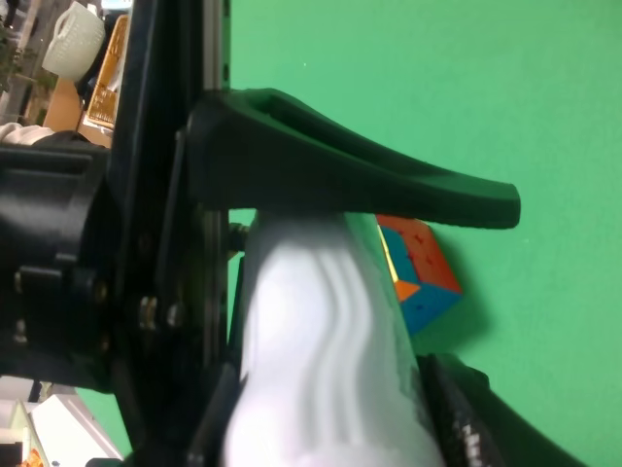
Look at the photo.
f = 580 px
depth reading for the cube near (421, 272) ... 317mm
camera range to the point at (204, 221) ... 128mm
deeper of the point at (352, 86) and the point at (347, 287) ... The point at (352, 86)
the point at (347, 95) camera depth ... 461mm
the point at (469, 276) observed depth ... 329mm
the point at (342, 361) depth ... 96mm
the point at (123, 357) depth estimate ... 117mm
